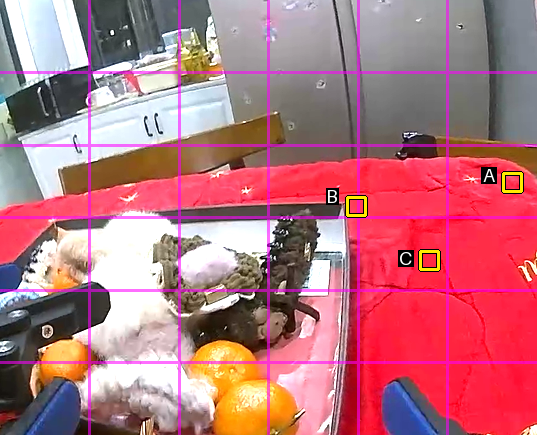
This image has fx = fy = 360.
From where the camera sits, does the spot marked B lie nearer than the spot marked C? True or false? False.
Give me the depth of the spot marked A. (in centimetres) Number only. 36.3
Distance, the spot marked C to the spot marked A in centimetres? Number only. 20.7
